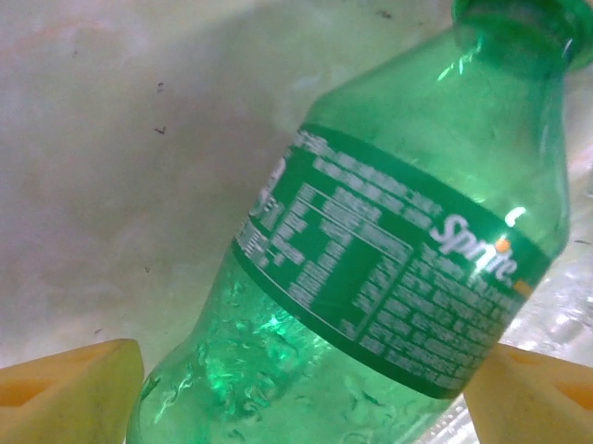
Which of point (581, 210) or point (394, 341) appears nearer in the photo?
point (394, 341)

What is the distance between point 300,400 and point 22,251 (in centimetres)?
8.9

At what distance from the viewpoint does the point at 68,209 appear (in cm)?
10.1

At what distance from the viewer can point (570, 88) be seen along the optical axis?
0.398 ft

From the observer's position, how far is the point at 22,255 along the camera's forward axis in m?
0.101

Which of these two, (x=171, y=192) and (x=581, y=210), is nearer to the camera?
(x=171, y=192)

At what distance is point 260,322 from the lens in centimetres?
6.4

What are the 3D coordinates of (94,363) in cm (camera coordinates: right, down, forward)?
(-4.0, 2.8, 7.1)

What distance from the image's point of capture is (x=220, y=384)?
0.066 m

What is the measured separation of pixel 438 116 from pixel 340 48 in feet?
0.169

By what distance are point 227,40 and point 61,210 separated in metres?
0.066

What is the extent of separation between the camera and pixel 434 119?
6.5 cm

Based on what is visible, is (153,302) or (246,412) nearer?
(246,412)

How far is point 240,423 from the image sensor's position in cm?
6.5

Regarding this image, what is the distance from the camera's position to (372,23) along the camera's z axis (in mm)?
105

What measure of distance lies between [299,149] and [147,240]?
62 millimetres

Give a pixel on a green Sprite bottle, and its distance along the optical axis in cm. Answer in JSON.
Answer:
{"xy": [390, 250], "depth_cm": 5.7}

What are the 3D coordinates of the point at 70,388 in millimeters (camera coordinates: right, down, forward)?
(-40, 30, 64)
